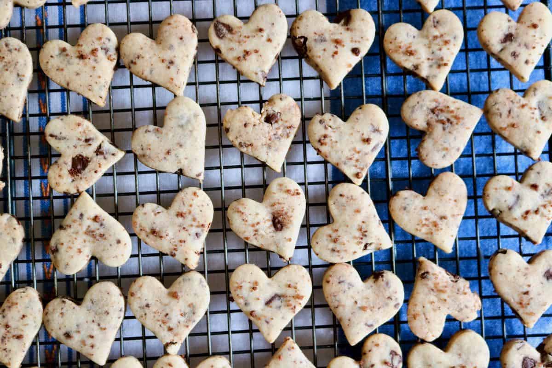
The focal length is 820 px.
Prompt: The surface at (175, 132) is how far from the camera?
Response: About 0.499 metres

Prompt: The heart shaped cookie at (333, 42) is how far from the camera?
Response: About 0.502 metres

Prompt: The surface at (369, 131) is how far from the camera?
Response: About 0.501 metres

Prompt: The surface at (122, 57) is how far from the camera?
Response: About 0.503 metres

Prompt: The surface at (523, 206) is how far from the camera?
Response: About 0.500 metres

